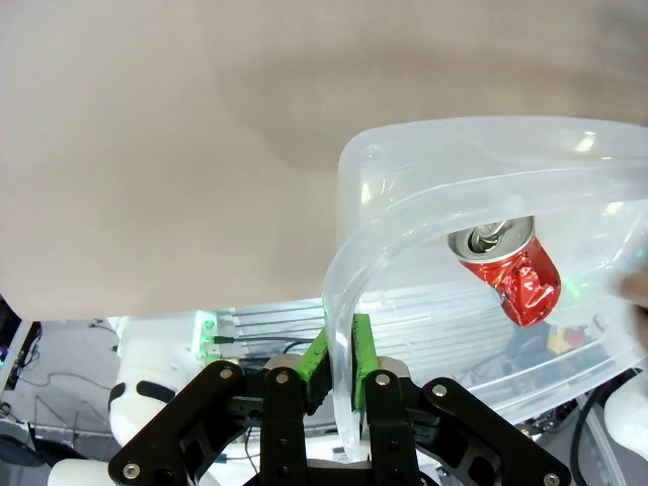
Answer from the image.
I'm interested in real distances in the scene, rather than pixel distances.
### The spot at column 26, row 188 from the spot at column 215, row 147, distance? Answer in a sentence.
The actual distance between the spot at column 26, row 188 and the spot at column 215, row 147 is close to 21.2 cm.

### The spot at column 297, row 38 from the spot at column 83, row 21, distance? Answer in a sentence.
The actual distance between the spot at column 297, row 38 and the spot at column 83, row 21 is close to 17.6 cm.

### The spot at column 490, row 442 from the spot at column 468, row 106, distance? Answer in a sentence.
The actual distance between the spot at column 490, row 442 and the spot at column 468, row 106 is close to 28.8 cm.

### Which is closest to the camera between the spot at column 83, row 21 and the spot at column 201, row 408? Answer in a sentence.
When the spot at column 83, row 21 and the spot at column 201, row 408 are compared by distance to the camera, the closer is the spot at column 201, row 408.

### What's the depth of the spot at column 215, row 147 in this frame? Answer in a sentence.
The spot at column 215, row 147 lies at roughly 29.4 cm from the camera.

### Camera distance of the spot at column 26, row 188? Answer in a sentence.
The range from the camera to the spot at column 26, row 188 is 28.3 cm.

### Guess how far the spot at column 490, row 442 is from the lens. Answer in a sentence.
The spot at column 490, row 442 is at a depth of 8.6 cm.

